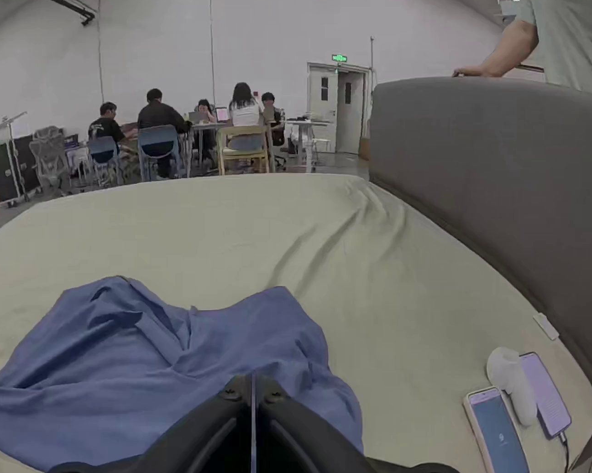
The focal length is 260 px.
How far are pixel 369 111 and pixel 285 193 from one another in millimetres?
6071

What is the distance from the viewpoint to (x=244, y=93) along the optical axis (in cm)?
257.3

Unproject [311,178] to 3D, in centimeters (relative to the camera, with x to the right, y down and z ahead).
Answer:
(8.4, -29.0, 129.1)

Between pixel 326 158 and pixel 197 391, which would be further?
pixel 326 158

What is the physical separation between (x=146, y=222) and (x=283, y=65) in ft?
18.995

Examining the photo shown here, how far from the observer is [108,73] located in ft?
13.425

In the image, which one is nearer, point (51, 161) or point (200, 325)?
point (200, 325)

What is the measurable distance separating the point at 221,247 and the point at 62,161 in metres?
3.813

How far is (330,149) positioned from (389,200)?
5615 millimetres

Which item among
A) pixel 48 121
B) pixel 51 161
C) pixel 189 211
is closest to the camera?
pixel 189 211

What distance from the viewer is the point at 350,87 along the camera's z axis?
5904 millimetres

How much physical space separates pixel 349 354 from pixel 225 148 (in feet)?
9.467

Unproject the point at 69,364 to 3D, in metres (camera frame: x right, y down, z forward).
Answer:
(-0.324, 0.178, 0.243)

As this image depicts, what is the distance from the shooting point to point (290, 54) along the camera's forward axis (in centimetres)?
500.2

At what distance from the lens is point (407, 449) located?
0.209m

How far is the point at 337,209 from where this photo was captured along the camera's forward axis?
0.867 meters

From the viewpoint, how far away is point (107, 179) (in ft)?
11.006

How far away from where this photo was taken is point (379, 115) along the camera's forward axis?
1179 mm

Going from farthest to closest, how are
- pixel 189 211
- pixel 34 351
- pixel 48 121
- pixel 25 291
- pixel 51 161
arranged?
1. pixel 48 121
2. pixel 51 161
3. pixel 189 211
4. pixel 25 291
5. pixel 34 351

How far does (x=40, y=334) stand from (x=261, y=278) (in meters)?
0.442

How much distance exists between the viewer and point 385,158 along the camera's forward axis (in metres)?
1.181

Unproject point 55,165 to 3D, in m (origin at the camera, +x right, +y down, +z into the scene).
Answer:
(-3.219, -1.149, 2.469)
